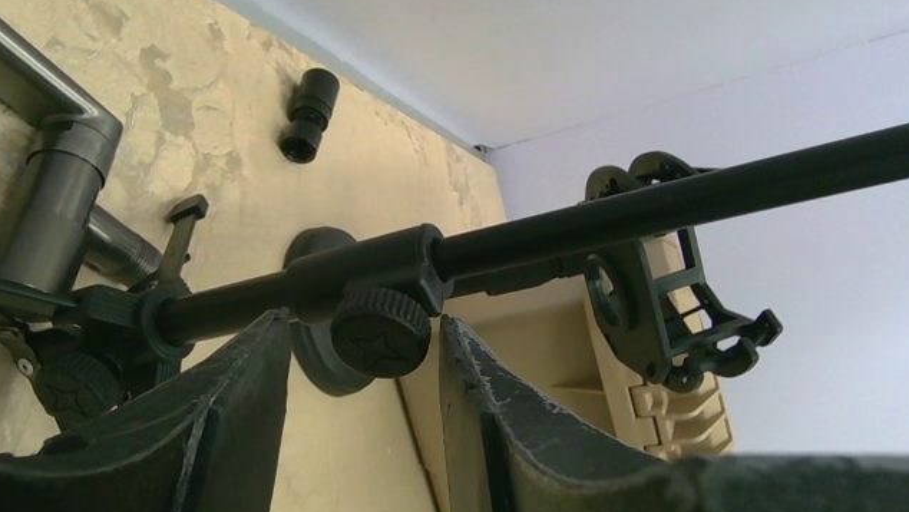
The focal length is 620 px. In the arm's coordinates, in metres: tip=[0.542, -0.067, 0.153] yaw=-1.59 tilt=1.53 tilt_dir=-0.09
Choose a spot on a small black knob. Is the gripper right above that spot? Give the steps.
Small black knob: at (382, 321)
Spot straight below the gripper: (4, 421)
Offset right in the picture ≈ -0.013 m (measured in the arm's xy plane; from this camera angle, the point appears right of the landing spot)
Offset up in the picture ≈ -0.007 m (measured in the arm's xy plane; from this camera angle, the point appears above the landing spot)
Picture right, in the arm's axes = (cos(yaw), sin(yaw)) = (cos(-1.59), sin(-1.59)) = (-0.019, -1.000)
Picture up, in the arm's axes = (-sin(yaw), cos(yaw)) = (1.000, -0.019)
Move = offset right × picture right + offset up × picture up = -0.013 × (-0.019, -1.000) + (-0.007) × (1.000, -0.019) = (-0.007, 0.013) m
Goal = tip + move = (0.542, -0.067) + (-0.007, 0.013) = (0.535, -0.054) m
Distance to move = √((-0.007)² + 0.013²) = 0.015 m
Lined up (within 0.02 m)? 0.015 < 0.02, so yes
